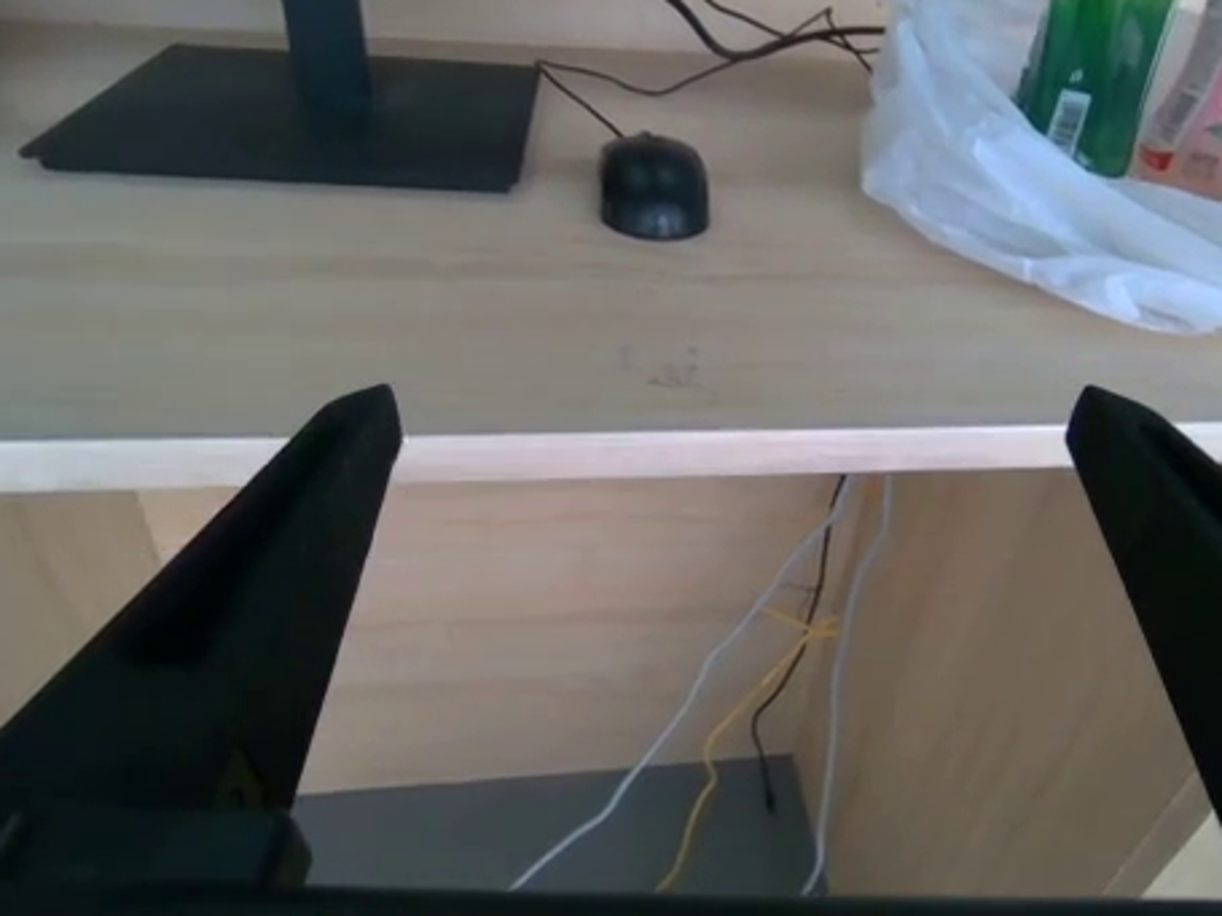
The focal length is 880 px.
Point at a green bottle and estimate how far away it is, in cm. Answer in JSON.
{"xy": [1097, 41], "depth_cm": 41.1}
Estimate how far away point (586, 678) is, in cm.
108.4
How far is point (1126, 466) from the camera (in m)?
0.12
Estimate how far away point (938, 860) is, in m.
0.82
